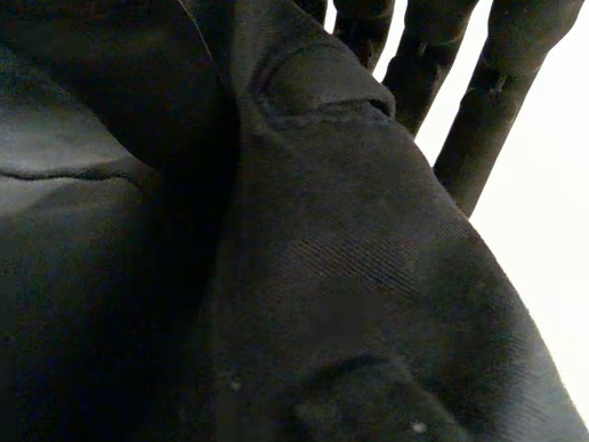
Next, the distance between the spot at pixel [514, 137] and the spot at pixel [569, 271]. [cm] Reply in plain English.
distance from the spot at pixel [514, 137] to the spot at pixel [569, 271] is roughly 18.9 cm
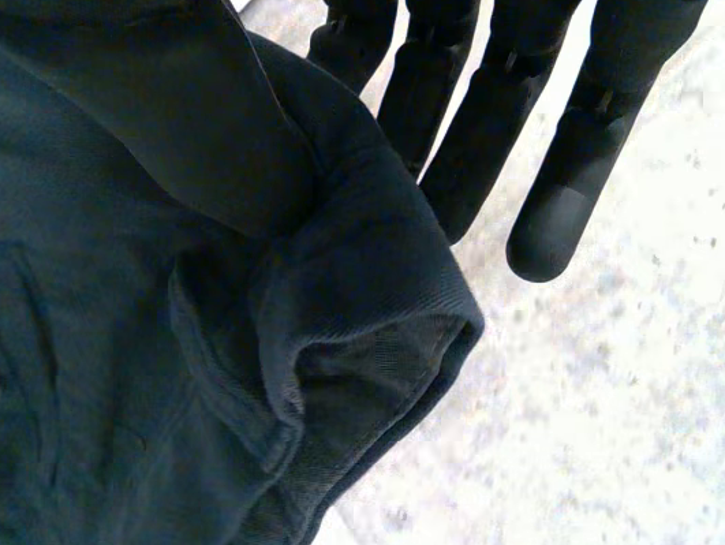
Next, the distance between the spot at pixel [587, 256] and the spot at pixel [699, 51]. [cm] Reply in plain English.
distance from the spot at pixel [587, 256] to the spot at pixel [699, 51] is roughly 27.7 cm
